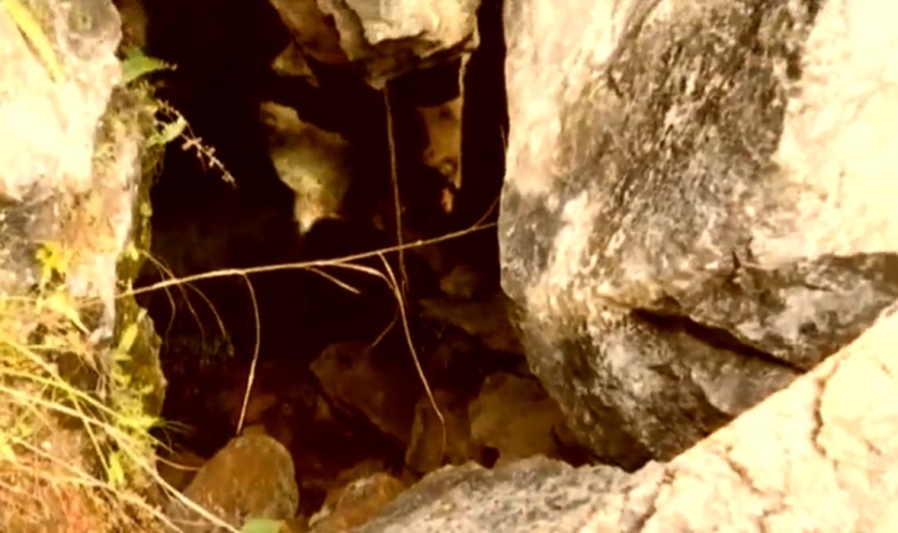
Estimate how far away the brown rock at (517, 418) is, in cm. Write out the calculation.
Edges: (468, 417), (563, 418)
Real size ≈ 22.2 cm
Size in pixels = √((563 − 468)² + (418 − 417)²) = 95 px
Focal length ≈ 1120 px
Distance from the camera = focal length × real size ÷ size in pixels = 1120 × 22.2 ÷ 95 = 261.7 cm
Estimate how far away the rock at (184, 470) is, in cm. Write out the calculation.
Edges: (194, 452), (170, 484)
Real size ≈ 9.6 cm
Size in pixels = √((194 − 170)² + (484 − 452)²) = 40 px
Distance from the camera = focal length × real size ÷ size in pixels = 1120 × 9.6 ÷ 40 = 268.8 cm
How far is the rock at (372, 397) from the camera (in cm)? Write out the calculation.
Edges: (310, 364), (411, 429)
Real size ≈ 33.7 cm
Size in pixels = √((411 − 310)² + (429 − 364)²) = 120 px
Distance from the camera = focal length × real size ÷ size in pixels = 1120 × 33.7 ÷ 120 = 314.5 cm
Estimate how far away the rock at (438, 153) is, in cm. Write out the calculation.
Edges: (449, 100), (447, 213)
Real size ≈ 28.1 cm
Size in pixels = √((449 − 447)² + (213 − 100)²) = 113 px
Distance from the camera = focal length × real size ÷ size in pixels = 1120 × 28.1 ÷ 113 = 278.5 cm
